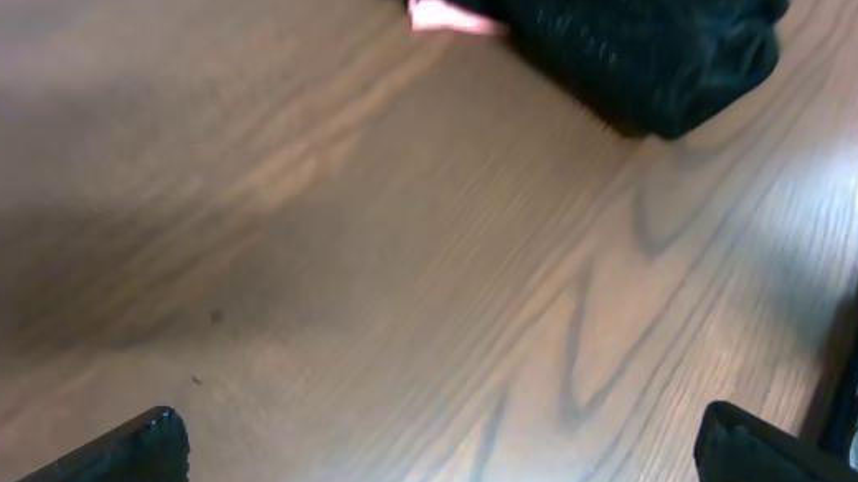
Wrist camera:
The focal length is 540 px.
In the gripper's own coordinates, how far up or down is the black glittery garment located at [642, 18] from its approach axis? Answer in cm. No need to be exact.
up 5 centimetres

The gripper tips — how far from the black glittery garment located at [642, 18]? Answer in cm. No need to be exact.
approximately 37 centimetres

